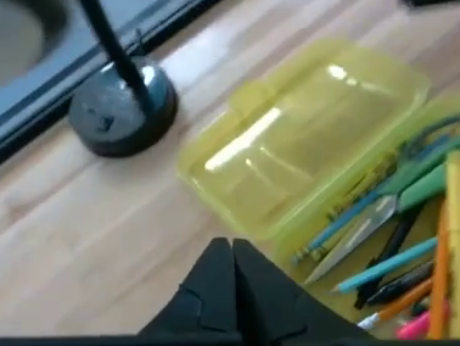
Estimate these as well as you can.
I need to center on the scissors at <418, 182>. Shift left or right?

Right

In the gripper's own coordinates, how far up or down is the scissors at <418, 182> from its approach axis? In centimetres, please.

Down: 4.4 centimetres

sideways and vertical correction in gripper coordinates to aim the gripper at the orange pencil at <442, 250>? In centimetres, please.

Right: 16.5 centimetres; down: 8.1 centimetres

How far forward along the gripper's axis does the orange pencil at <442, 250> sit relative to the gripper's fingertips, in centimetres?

15.7 centimetres

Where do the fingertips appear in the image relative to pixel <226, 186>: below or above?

Below

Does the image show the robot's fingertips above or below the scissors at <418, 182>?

Below

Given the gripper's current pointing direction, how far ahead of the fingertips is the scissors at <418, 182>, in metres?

0.202 metres

